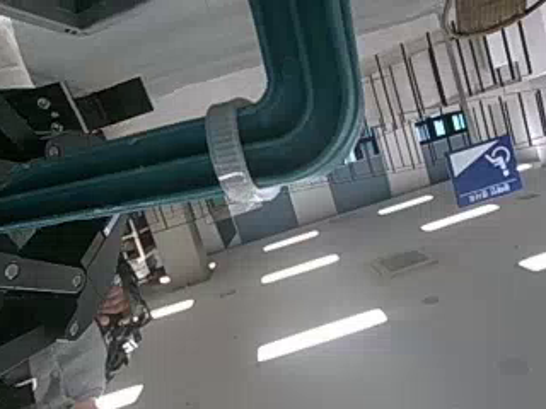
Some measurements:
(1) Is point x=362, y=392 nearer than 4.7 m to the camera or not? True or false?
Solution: true
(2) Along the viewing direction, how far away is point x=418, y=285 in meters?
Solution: 3.76
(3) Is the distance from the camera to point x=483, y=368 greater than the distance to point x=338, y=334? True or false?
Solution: false
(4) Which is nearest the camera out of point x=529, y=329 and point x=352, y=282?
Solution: point x=529, y=329
